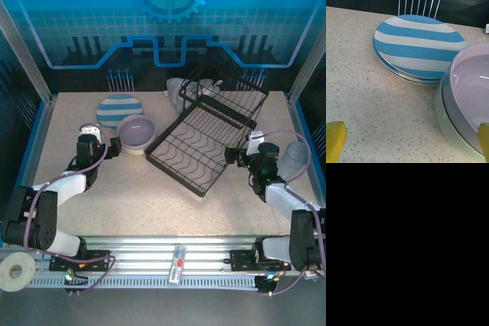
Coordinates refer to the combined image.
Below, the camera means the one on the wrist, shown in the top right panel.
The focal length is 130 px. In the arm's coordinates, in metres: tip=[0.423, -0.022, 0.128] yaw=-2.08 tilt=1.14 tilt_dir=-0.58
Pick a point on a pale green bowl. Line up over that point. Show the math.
Pale green bowl: pixel (450, 130)
Where the gripper would land: (398, 156)
Error right in the picture ≈ 0.054 m
Error up in the picture ≈ 0.020 m
Picture right, in the arm's axes = (cos(yaw), sin(yaw)) = (cos(-2.08), sin(-2.08)) = (-0.487, -0.873)
Picture up, in the arm's axes = (-sin(yaw), cos(yaw)) = (0.873, -0.487)
Move = error right × picture right + error up × picture up = 0.054 × (-0.487, -0.873) + 0.020 × (0.873, -0.487) = (-0.009, -0.057) m
New position = tip + move = (0.423, -0.022) + (-0.009, -0.057) = (0.414, -0.079) m
Distance to move = √((-0.009)² + (-0.057)²) = 0.058 m
Lined up to begin with (within 0.02 m)? 0.058 ≥ 0.02, so no
